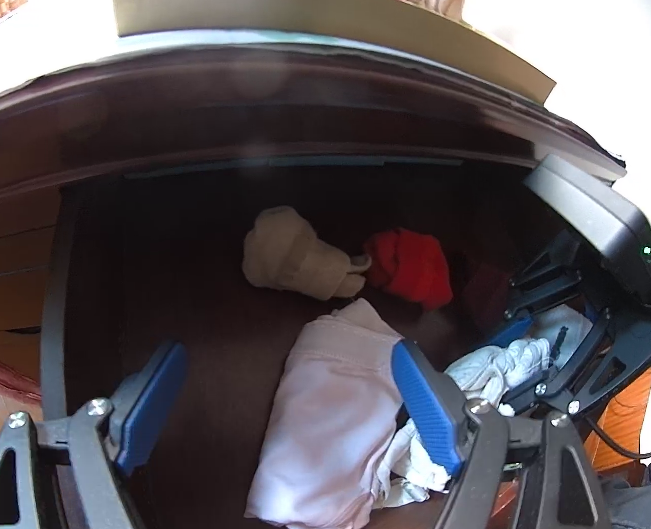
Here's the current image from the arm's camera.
Question: I want the one farther from the camera, the point at (x=441, y=288) or the pink underwear at (x=337, y=427). Reply in plain English.
Answer: The point at (x=441, y=288), by depth.

Question: What's the z-distance of the point at (x=88, y=390) from the camera, in centimeters? Reply in plain English.
Answer: 9.6cm from the camera.

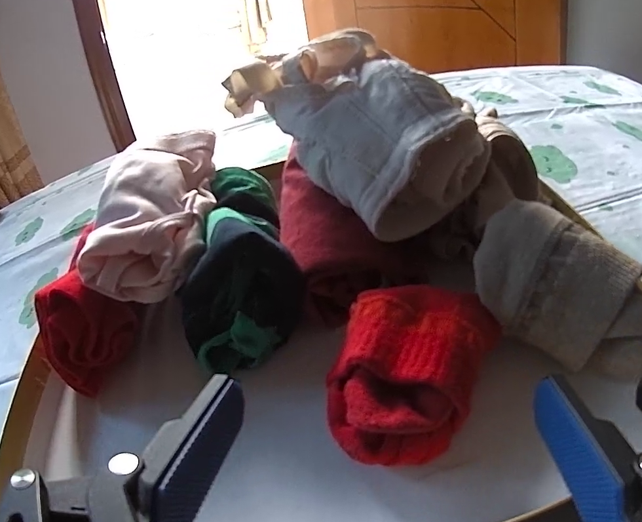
Question: I want the one farther from the camera, the bright red roll at (x=405, y=374) or the point at (x=472, y=10). Reply in plain English.
Answer: The point at (x=472, y=10), by depth.

Question: What's the z-distance of the black-and-green roll at (x=242, y=289) from the camera, in centimeters? Reply in plain English.
Answer: 15.4cm from the camera.

